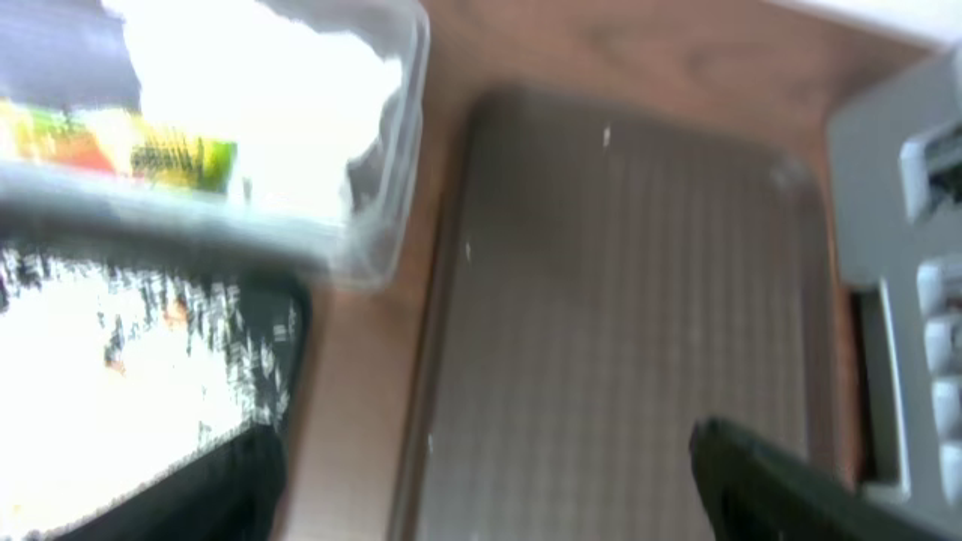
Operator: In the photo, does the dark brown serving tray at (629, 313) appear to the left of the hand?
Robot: nope
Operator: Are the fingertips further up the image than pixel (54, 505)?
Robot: yep
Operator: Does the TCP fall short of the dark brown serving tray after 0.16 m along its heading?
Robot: yep
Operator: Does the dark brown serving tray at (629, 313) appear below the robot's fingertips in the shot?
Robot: nope
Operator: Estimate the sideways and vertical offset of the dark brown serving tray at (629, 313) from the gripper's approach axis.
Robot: 0.102 m to the right; 0.107 m down
